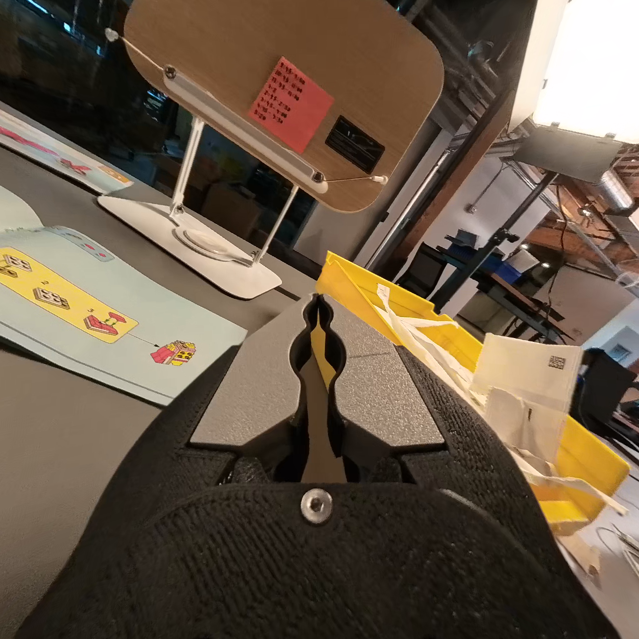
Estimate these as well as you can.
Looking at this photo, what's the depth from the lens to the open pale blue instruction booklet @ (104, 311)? 19.3 cm
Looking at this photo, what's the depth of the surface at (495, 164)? 434.8 cm
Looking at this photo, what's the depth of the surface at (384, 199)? 391.5 cm
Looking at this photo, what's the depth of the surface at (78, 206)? 29.2 cm
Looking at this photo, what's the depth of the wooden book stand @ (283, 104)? 32.7 cm
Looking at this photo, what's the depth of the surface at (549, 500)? 22.5 cm
